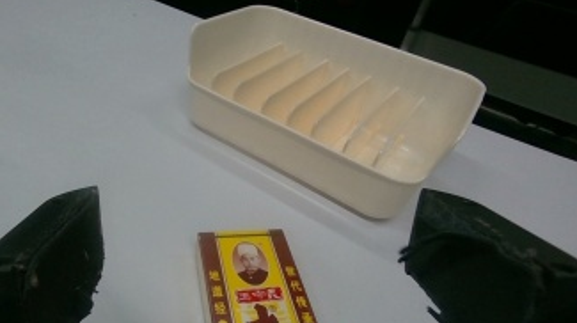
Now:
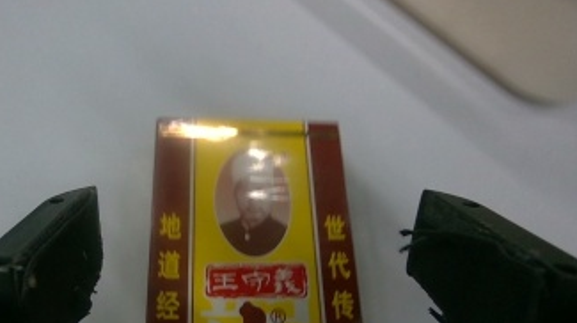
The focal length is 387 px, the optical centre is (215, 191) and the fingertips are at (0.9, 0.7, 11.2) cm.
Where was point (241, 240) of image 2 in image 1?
[248, 279]
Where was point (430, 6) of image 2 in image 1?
[314, 181]
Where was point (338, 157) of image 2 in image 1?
[285, 242]
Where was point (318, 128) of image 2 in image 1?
[273, 231]
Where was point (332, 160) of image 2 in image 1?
[283, 243]
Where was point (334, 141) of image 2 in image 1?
[282, 235]
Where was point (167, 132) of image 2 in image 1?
[203, 237]
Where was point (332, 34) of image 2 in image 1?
[270, 195]
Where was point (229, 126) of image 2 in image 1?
[232, 233]
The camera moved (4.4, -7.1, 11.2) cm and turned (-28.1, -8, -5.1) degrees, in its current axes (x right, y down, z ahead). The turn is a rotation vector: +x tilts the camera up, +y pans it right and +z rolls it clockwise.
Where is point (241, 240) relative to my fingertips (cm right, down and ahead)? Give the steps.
Match in image 1: (248, 279)
Lens distortion: small
Corrected for the turn = (248, 279) rotated by (28.1, 8, 5.1) degrees = (306, 90)
Disparity in y = 90 − 240 = -150 px
Pixels from centre = 90 − 191 = -101 px
Depth = (focal length × move down − pixels from centre × move ahead) / disparity = (387 × (-7.1) − (-101) × 11.2) / (-150) = (-2747.7 − (-1131.2)) / (-150) = -1616.5 / (-150) = 10.8 cm
Right of the camera = (x − centre x) × depth / focal length = (241 − 215) × 10.8 / 387 = 0.7 cm
Down from the camera = (y − centre y) × depth / focal length = (240 − 191) × 10.8 / 387 = 1.4 cm
From the fingertips = (right, down, depth) − fingertips = (0.7, 1.4, 10.8) − (0.9, 0.7, 11.2) = (-0.2, 0.7, -0.4) cm
Would closing now pinch that exact spot? yes
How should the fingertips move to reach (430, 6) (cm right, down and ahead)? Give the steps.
Match in image 1: (314, 181)
Lens distortion: small, but the shift is too small to rely on once the turn is undone
Estimated depth ≈ 15.7 cm
Right of the camera = (x − centre x) × depth / focal length = (430 − 215) × 15.7 / 387 = 8.7 cm
Down from the camera = (y − centre y) × depth / focal length = (6 − 191) × 15.7 / 387 = -7.5 cm
From the fingertips = (right, down, depth) − fingertips = (8.7, -7.5, 15.7) − (0.9, 0.7, 11.2) = (7.8, -8.2, 4.5) cm
Would closing now pinch that exact spot? no
